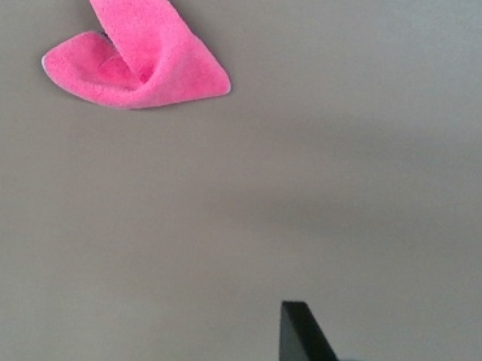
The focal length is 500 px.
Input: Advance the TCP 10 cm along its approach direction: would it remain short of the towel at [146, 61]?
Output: Yes
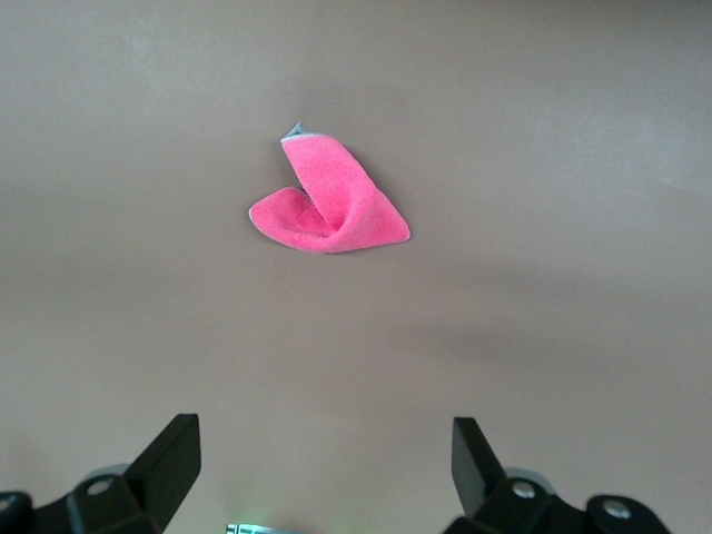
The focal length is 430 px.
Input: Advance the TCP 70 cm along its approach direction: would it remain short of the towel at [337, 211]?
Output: No
